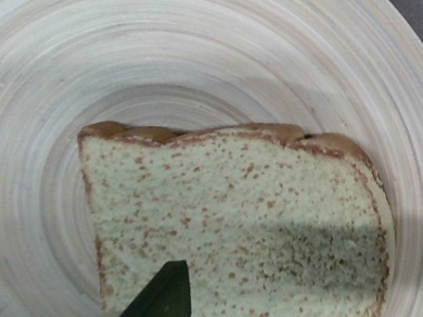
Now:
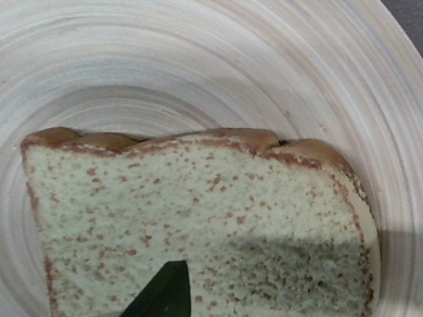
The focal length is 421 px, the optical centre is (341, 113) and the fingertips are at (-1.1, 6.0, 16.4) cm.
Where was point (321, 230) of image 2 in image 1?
[343, 213]
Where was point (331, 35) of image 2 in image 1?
[353, 40]
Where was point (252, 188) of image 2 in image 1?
[281, 176]
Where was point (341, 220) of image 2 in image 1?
[360, 205]
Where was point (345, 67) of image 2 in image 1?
[365, 69]
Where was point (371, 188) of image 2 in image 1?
[387, 177]
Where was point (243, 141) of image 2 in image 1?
[274, 134]
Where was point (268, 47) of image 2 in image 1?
[296, 50]
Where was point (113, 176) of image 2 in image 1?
[158, 164]
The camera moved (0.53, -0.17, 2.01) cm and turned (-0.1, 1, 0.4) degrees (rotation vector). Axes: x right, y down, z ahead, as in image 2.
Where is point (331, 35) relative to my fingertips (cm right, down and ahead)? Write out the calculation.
Match in image 1: (353, 40)
Lens distortion: small
Corrected for the turn = (353, 40) rotated by (0.1, -1, -0.4) degrees = (345, 39)
Disparity in x = 345 - 331 = 14 px
Pixels from centre = 345 - 341 = 4 px
Depth = (focal length * move right - pixels from centre * move ahead) / disparity = (421 * 0.53 - 4 * 2.01) / 14 = (223.13 - 8.04) / 14 = 215.09 / 14 = 15.4 cm
Right of the camera = (x - centre x) * depth / focal length = (331 - 341) * 15.4 / 421 = -0.4 cm
Down from the camera = (y - centre y) * depth / focal length = (35 - 113) * 15.4 / 421 = -2.9 cm
From the fingertips = (right, down, depth) - fingertips = (-0.4, -2.9, 15.4) - (-1.1, 6.0, 16.4) = (0.7, -8.9, -1.0) cm
Would the fingertips close on that exact spot? no
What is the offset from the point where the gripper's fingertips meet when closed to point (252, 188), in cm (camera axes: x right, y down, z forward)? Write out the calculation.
Match in image 1: (281, 176)
Lens distortion: small
Corrected for the turn = (281, 176) rotated by (0.1, -1, -0.4) degrees = (274, 176)
Disparity in x = 274 - 252 = 22 px
Pixels from centre = 274 - 341 = -67 px
Depth = (focal length * move right - pixels from centre * move ahead) / disparity = (421 * 0.53 - (-67) * 2.01) / 22 = (223.13 - (-134.67)) / 22 = 357.8 / 22 = 16.3 cm
Right of the camera = (x - centre x) * depth / focal length = (252 - 341) * 16.3 / 421 = -3.4 cm
Down from the camera = (y - centre y) * depth / focal length = (188 - 113) * 16.3 / 421 = 2.9 cm
From the fingertips = (right, down, depth) - fingertips = (-3.4, 2.9, 16.3) - (-1.1, 6.0, 16.4) = (-2.3, -3.1, -0.1) cm
Would the fingertips close on that exact spot? no
